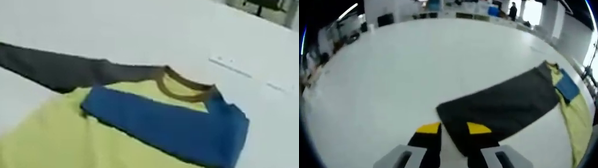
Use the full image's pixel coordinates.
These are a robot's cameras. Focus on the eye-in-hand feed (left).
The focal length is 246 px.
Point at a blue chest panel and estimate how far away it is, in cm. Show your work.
Location: (171, 124)
Endpoints: (89, 94), (244, 141)
Size in pixels = √((244 - 89)² + (141 - 94)²) = 162 px
Physical size ≈ 30.9 cm
Depth = focal length · physical size / size in pixels = 246 · 30.9 / 162 = 46.9 cm
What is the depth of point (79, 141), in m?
0.378
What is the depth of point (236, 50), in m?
0.745
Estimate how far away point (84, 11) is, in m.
0.842
